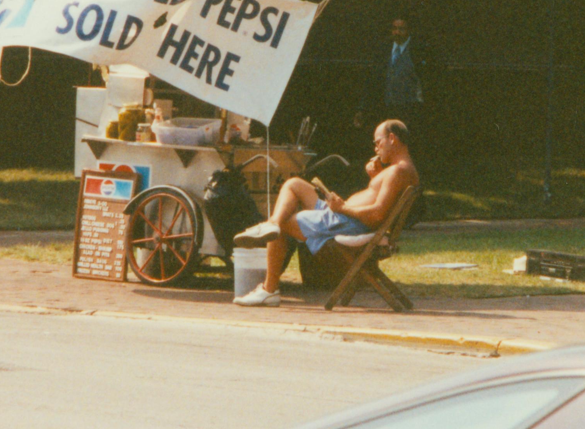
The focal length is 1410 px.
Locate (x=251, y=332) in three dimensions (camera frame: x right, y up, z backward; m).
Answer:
(-0.30, -0.87, -10.47)

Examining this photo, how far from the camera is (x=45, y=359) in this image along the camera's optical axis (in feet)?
29.4

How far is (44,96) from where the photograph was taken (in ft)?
80.9

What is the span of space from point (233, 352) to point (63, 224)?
8164 mm

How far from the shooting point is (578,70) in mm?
23877

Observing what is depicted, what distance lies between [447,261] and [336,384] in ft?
19.8

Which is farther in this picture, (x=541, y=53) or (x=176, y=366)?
(x=541, y=53)

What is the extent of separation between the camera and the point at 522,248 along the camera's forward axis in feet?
49.6

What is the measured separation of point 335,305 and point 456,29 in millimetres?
21085

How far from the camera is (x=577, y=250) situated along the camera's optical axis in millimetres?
14994

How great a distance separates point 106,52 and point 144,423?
5412 millimetres

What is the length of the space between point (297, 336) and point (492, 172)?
1285cm

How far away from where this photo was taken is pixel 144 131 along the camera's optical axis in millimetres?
12767

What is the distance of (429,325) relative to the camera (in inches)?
414

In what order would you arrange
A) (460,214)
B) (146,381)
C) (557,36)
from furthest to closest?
(557,36)
(460,214)
(146,381)

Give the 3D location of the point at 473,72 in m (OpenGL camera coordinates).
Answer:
(3.28, 2.56, -25.44)

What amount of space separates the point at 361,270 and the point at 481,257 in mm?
3490

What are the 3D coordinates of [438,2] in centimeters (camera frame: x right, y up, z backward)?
(327, 474, -3141)

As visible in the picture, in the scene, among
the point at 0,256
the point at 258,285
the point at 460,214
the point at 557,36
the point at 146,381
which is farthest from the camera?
the point at 557,36

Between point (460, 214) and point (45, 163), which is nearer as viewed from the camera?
point (460, 214)

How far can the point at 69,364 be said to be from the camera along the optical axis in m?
8.80

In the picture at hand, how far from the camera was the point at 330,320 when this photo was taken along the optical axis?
35.4ft

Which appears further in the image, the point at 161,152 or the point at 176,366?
the point at 161,152
